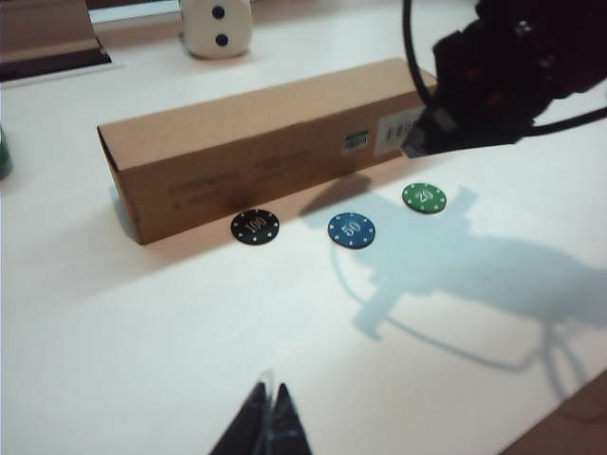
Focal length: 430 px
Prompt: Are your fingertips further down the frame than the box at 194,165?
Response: yes

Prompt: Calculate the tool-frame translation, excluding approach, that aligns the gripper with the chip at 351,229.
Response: 3.9 cm right; 8.9 cm down

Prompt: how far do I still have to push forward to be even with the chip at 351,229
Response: 23.8 cm

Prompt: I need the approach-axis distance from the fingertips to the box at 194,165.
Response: 22.5 cm

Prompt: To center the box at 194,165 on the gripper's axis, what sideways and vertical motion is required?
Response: 7.6 cm left; 3.0 cm down

